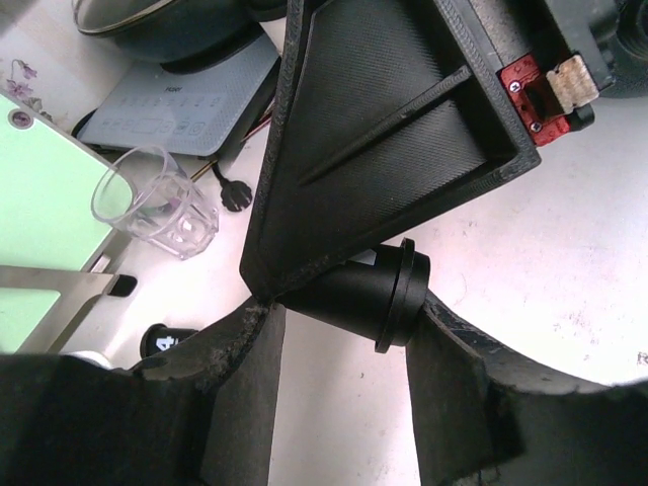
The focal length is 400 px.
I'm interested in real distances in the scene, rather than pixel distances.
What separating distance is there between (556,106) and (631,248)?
208 mm

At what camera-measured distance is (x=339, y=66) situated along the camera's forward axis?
0.319ft

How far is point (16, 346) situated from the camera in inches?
13.48

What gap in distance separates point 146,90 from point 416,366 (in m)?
0.52

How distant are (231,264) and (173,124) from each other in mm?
186

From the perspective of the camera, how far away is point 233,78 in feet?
1.42

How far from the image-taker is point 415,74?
93 millimetres

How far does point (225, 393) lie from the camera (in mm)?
74

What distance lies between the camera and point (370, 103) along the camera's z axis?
9.7 centimetres

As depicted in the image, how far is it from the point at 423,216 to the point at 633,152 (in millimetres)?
257

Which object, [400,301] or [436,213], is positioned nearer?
[436,213]

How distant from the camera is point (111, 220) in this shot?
0.32 m

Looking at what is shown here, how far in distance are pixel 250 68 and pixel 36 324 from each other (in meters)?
0.33

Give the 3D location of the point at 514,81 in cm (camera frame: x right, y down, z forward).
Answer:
(4.2, -3.6, 8.7)

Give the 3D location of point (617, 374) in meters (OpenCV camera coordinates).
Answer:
(0.156, 0.069, 0.210)

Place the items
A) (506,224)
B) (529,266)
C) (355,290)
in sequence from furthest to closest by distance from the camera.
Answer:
(506,224)
(529,266)
(355,290)

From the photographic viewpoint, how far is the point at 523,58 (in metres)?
0.09

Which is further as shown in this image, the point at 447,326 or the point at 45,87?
the point at 45,87

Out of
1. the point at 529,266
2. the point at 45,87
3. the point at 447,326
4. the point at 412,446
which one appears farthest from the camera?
the point at 45,87

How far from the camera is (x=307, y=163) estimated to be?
0.339ft

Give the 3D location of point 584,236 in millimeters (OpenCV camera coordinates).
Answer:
(167, -5, 252)

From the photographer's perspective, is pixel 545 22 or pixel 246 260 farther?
pixel 246 260

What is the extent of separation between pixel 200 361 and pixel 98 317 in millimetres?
383
